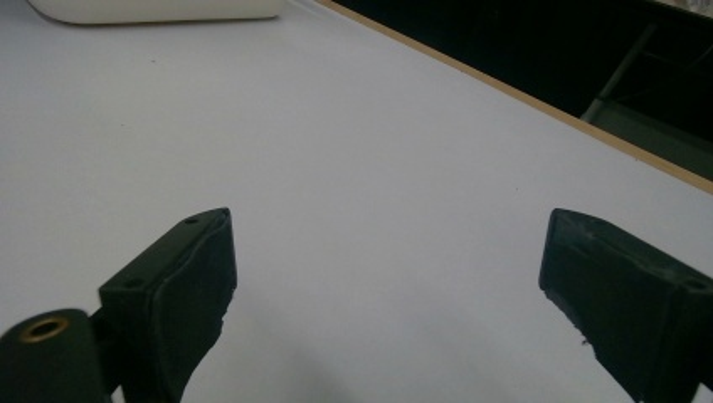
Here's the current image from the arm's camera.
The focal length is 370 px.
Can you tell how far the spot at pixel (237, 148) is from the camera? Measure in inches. 8.9
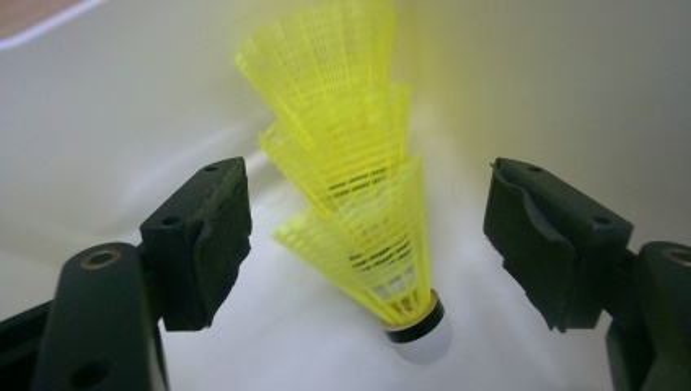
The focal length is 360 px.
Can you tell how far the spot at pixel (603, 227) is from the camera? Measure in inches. 2.9
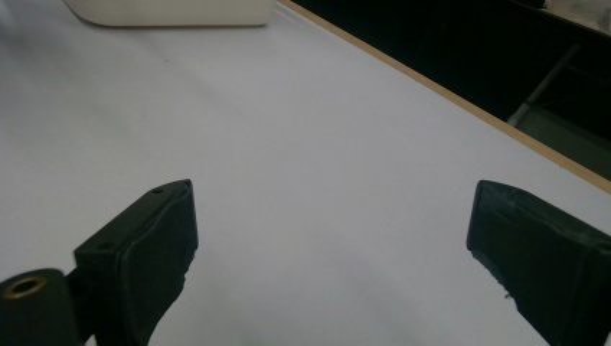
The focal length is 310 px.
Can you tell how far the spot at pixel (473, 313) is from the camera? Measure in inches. 7.0
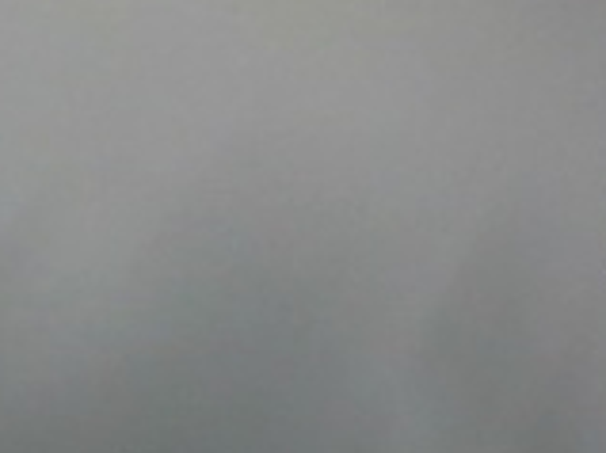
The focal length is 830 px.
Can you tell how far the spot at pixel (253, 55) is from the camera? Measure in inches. 7.5
